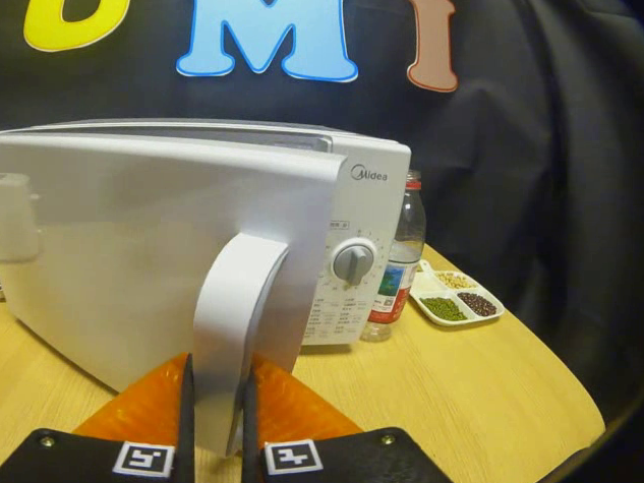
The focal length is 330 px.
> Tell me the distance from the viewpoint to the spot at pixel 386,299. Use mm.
roughly 362 millimetres
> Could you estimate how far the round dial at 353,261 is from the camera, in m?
roughly 0.289 metres
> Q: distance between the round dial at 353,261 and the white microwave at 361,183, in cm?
roughly 7.7 centimetres
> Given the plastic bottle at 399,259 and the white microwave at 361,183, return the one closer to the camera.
the white microwave
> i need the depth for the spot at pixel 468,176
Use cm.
roughly 67.6 centimetres
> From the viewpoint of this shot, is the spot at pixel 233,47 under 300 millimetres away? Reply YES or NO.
NO
